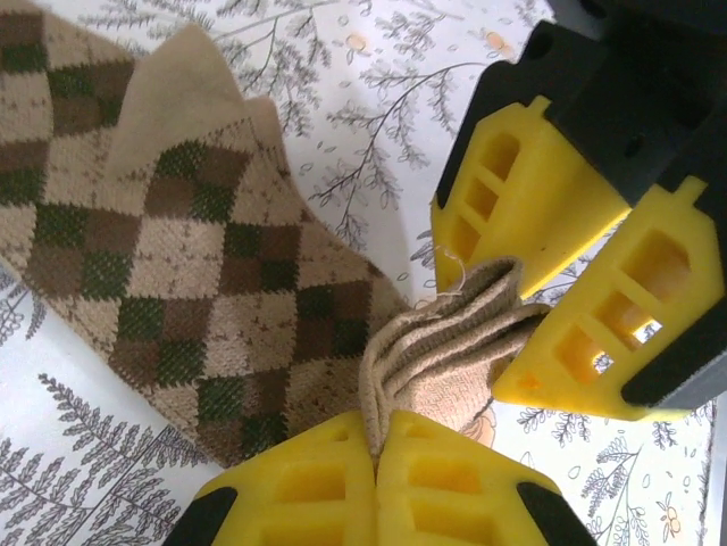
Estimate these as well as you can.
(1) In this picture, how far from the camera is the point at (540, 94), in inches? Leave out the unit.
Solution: 3.7
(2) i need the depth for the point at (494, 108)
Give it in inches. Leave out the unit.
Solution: 4.1
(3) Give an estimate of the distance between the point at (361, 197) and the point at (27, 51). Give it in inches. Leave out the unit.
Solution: 4.5
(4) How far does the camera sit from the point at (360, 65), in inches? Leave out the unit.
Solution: 7.9
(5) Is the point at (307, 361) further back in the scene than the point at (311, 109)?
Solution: No.
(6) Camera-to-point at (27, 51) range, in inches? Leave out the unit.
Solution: 5.1
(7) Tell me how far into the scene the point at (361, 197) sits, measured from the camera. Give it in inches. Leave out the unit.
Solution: 6.8
